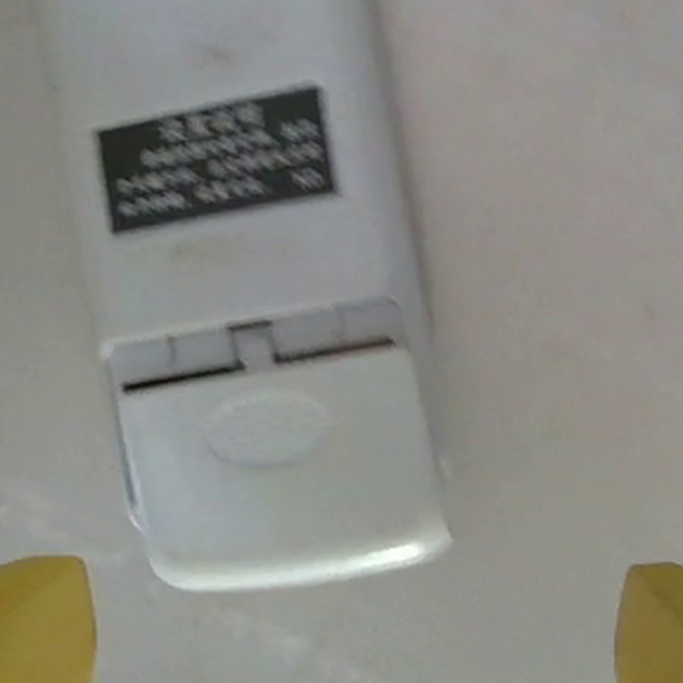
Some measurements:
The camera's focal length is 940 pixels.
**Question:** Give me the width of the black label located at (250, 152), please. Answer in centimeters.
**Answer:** Approximately 1.6 centimeters.

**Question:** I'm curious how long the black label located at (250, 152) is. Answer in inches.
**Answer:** That's around 1.4 inches.

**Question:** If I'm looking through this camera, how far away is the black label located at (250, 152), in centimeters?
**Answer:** It's roughly 14.3 centimeters from the lens.

